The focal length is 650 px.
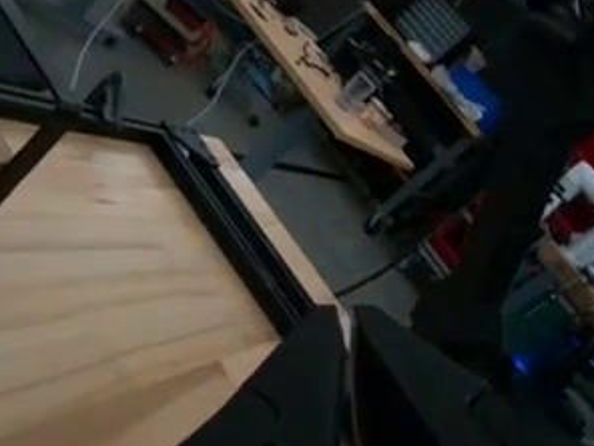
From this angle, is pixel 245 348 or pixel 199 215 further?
pixel 199 215

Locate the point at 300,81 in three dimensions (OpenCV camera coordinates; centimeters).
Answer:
(0.8, -41.0, 189.2)

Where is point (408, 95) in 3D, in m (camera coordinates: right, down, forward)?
(0.649, -0.743, 3.814)

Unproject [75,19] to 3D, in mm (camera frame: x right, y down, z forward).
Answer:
(-995, -912, 2901)

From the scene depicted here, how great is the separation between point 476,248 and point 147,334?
263 millimetres

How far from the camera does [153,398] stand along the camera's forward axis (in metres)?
0.43

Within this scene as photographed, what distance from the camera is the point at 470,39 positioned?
3.87 m

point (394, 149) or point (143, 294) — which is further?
point (394, 149)

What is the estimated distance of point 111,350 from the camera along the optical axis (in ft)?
1.41

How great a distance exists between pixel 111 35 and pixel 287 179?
1.16 meters

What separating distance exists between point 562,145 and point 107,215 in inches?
13.96

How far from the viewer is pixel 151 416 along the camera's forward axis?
16.51 inches

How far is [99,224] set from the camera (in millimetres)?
519

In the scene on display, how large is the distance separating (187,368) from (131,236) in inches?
5.08

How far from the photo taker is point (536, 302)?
7.207ft

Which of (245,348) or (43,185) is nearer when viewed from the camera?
(43,185)

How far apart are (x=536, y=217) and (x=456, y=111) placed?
10.926 ft

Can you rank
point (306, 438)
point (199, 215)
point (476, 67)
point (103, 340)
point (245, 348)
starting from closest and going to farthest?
point (306, 438) < point (103, 340) < point (245, 348) < point (199, 215) < point (476, 67)

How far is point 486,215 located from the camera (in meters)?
0.50

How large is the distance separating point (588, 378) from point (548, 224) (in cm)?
71.4

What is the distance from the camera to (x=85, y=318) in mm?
433

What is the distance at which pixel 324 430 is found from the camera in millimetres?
66

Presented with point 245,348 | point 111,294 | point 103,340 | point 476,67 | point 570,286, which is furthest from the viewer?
point 476,67
